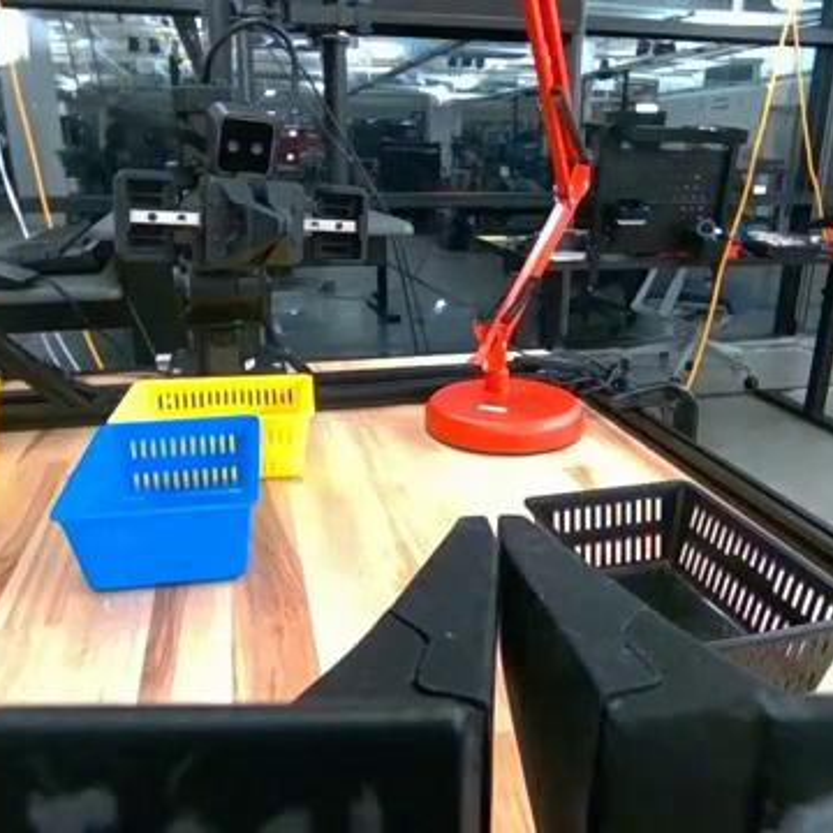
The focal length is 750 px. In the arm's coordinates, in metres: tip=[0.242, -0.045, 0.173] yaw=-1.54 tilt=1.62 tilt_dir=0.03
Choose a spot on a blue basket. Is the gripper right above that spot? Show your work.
Blue basket: pixel (174, 528)
Spot straight below the gripper: below the picture
Offset right in the picture ≈ -0.156 m
Offset up in the picture ≈ 0.297 m
Picture right, in the arm's axes = (cos(yaw), sin(yaw)) = (cos(-1.54), sin(-1.54)) = (0.031, -1.000)
Picture up, in the arm's axes = (-sin(yaw), cos(yaw)) = (1.000, 0.031)
Move = offset right × picture right + offset up × picture up = -0.156 × (0.031, -1.000) + 0.297 × (1.000, 0.031) = (0.292, 0.165) m
Target = tip + move = (0.242, -0.045) + (0.292, 0.165) = (0.534, 0.120) m
Distance to move = √(0.292² + 0.165²) = 0.335 m
Lined up (within 0.02 m)? 0.335 ≥ 0.02, so no
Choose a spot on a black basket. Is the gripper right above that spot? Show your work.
Black basket: pixel (662, 540)
Spot straight below the gripper: below the picture
Offset right in the picture ≈ 0.143 m
Offset up in the picture ≈ 0.335 m
Picture right, in the arm's axes = (cos(yaw), sin(yaw)) = (cos(-1.54), sin(-1.54)) = (0.031, -1.000)
Picture up, in the arm's axes = (-sin(yaw), cos(yaw)) = (1.000, 0.031)
Move = offset right × picture right + offset up × picture up = 0.143 × (0.031, -1.000) + 0.335 × (1.000, 0.031) = (0.339, -0.133) m
Target = tip + move = (0.242, -0.045) + (0.339, -0.133) = (0.581, -0.178) m
Distance to move = √(0.339² + (-0.133)²) = 0.364 m
Lined up (within 0.02 m)? 0.364 ≥ 0.02, so no
